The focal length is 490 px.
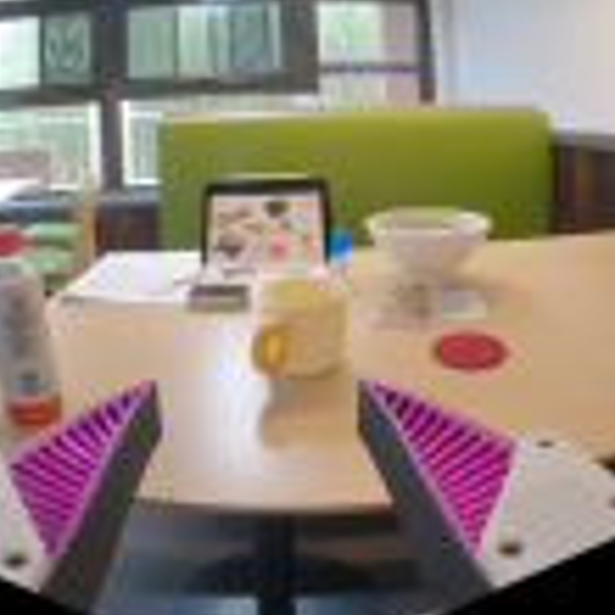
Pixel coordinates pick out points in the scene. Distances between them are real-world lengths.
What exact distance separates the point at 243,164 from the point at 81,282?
2.330 ft

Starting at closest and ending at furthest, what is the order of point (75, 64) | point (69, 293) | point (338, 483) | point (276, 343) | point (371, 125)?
point (338, 483)
point (276, 343)
point (69, 293)
point (371, 125)
point (75, 64)

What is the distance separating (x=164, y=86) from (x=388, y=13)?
1664 millimetres

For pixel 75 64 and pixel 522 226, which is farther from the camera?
pixel 75 64

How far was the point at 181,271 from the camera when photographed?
842 mm

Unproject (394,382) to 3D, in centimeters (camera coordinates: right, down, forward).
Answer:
(8.8, 7.9, 49.3)

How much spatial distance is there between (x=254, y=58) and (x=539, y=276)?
2.73m

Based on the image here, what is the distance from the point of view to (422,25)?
3027mm

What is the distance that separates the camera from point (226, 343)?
1.930 feet

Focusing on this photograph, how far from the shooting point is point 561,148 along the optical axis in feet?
4.63

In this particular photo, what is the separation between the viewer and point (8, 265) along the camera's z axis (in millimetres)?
350

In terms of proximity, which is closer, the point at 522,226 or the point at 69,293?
the point at 69,293

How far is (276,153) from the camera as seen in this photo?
4.385ft

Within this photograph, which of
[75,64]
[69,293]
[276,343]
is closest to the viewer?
[276,343]

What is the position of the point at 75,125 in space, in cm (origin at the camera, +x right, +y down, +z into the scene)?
(-151.0, -112.9, 275.6)

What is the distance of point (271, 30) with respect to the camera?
2.83 metres

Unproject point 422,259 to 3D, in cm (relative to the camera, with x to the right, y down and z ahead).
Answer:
(16.7, -6.4, 69.8)

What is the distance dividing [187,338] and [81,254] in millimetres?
1396

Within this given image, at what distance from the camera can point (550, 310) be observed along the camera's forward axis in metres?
0.62

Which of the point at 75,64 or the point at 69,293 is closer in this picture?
the point at 69,293

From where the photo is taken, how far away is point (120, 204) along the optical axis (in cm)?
276.6

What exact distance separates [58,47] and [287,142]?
2.29 metres

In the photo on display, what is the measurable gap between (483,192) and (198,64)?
2224 millimetres
